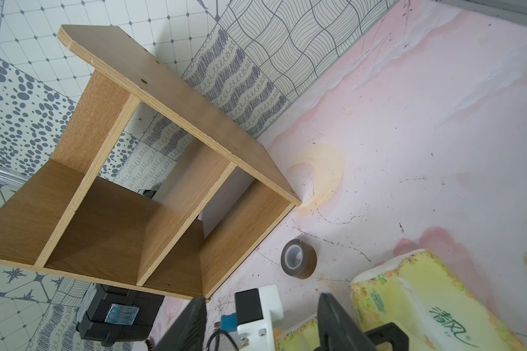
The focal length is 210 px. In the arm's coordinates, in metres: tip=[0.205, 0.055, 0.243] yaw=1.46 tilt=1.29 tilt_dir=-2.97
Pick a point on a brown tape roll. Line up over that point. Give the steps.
Brown tape roll: pixel (299, 258)
Going straight down, the gripper lands at: (418, 350)
Gap right in the image ≈ -0.117 m
Gap up in the image ≈ 0.119 m
Image right, in the arm's axes = (cos(yaw), sin(yaw)) = (cos(1.46), sin(1.46)) = (0.111, 0.994)
Image up, in the arm's axes = (-sin(yaw), cos(yaw)) = (-0.994, 0.111)
Move = gap right × image right + gap up × image up = -0.117 × (0.111, 0.994) + 0.119 × (-0.994, 0.111) = (-0.131, -0.103) m
Goal = tip + move = (0.205, 0.055) + (-0.131, -0.103) = (0.074, -0.048) m
Distance to move = √((-0.131)² + (-0.103)²) = 0.167 m
Lined up before moving (within 0.02 m)? 0.167 ≥ 0.02, so no
